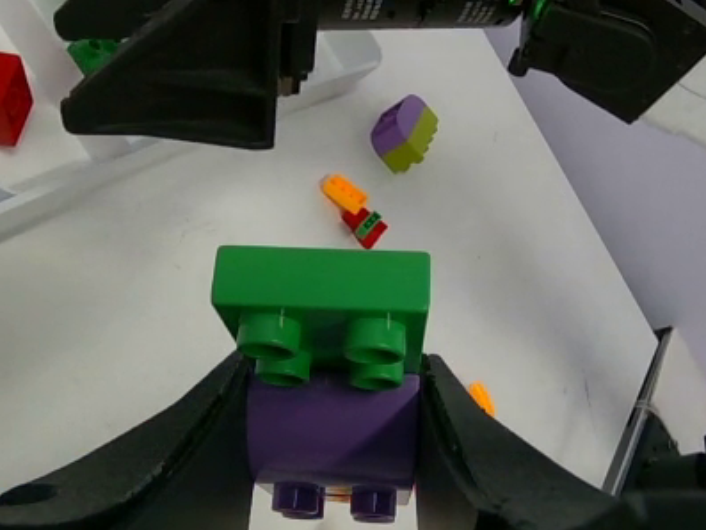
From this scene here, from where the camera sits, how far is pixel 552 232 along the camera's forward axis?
2.558ft

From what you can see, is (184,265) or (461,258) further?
(461,258)

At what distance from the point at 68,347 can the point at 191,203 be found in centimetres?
12.5

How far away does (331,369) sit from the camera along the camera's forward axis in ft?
0.40

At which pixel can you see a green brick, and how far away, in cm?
(322, 297), 9.9 cm

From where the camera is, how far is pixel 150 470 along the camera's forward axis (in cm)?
8.3

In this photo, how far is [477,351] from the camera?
1.928 ft

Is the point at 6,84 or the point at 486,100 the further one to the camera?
the point at 486,100

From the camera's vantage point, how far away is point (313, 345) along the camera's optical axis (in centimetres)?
11.2

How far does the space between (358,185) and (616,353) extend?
0.40 metres

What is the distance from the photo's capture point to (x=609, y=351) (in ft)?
2.53

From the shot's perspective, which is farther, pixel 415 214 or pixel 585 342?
pixel 585 342

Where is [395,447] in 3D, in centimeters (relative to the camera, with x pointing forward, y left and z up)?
(12.3, -0.8, -3.2)

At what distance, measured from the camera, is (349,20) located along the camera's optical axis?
0.982 feet

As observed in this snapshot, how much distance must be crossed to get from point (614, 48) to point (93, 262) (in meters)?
0.28

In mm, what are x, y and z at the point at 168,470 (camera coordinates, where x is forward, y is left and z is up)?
(83, 22, -25)

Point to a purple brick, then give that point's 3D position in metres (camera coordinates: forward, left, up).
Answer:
[328, 429], at (0.122, 0.004, -0.029)

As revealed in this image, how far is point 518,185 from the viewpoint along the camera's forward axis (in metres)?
0.76

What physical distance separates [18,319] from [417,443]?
0.27 metres
